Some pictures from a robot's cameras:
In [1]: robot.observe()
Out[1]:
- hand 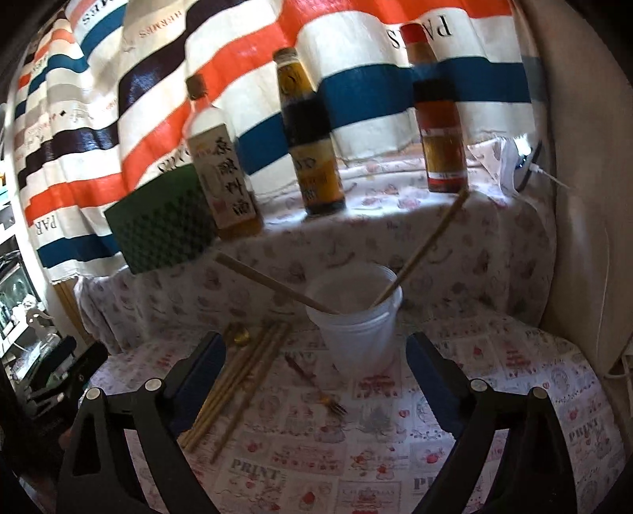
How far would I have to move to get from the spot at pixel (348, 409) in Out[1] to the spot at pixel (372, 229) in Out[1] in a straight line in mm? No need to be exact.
208
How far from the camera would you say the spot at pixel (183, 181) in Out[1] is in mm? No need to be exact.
295
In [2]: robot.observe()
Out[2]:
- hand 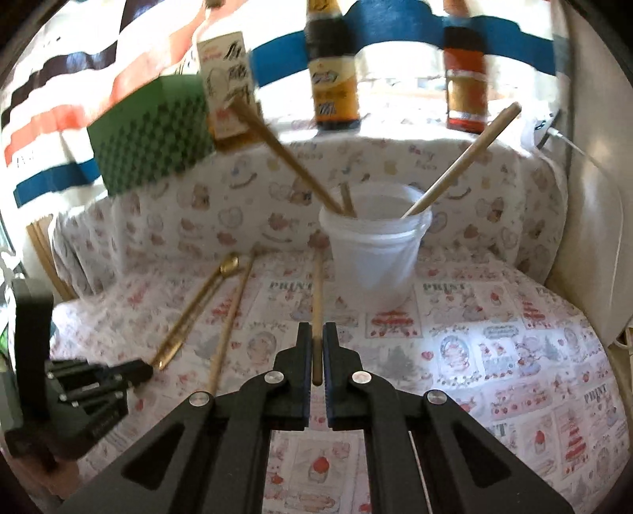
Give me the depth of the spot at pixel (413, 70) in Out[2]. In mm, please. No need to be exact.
176
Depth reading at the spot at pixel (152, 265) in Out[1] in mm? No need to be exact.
336
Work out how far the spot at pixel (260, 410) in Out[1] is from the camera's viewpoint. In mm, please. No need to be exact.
240
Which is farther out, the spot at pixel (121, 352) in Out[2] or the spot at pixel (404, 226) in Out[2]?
spot at pixel (121, 352) in Out[2]
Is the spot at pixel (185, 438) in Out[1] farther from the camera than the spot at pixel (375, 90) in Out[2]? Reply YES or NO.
NO
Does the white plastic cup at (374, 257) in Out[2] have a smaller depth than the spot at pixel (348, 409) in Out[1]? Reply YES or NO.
YES
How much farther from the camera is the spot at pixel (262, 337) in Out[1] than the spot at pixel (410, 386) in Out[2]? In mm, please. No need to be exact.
193
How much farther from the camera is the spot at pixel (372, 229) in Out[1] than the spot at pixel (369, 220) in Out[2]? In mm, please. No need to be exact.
119
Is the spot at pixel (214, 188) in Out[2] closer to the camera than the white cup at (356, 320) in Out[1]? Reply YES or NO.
NO
